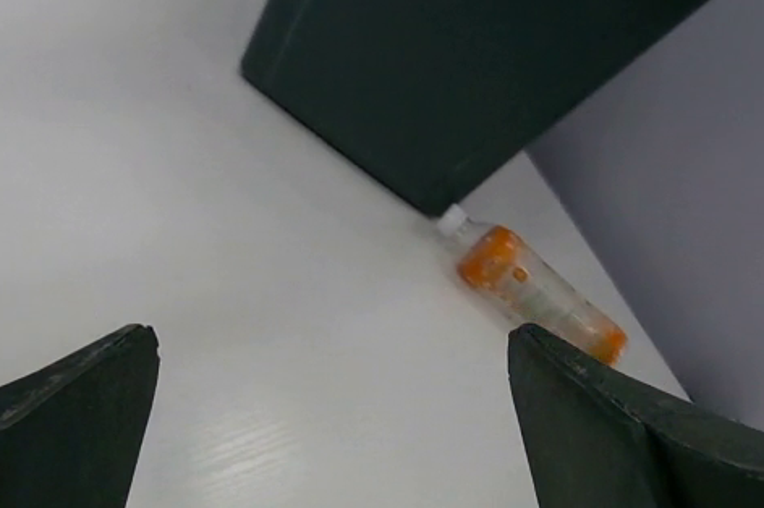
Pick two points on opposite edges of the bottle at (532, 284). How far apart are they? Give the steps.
Actual span: about 5.9 cm
Edges: (507, 312), (548, 267)
Span in the image = sqrt((548 - 507)^2 + (312 - 267)^2) = 61 px
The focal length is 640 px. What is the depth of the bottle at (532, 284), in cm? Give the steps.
Depth = focal length * actual span / span in the image = 640 * 5.9 / 61 = 61.9 cm
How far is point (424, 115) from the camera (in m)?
0.568
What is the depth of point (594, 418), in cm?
9.7
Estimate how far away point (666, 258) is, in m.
0.788
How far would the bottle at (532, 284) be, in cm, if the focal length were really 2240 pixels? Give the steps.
Depth = focal length * actual span / span in the image = 2240 * 5.9 / 61 = 216.7 cm
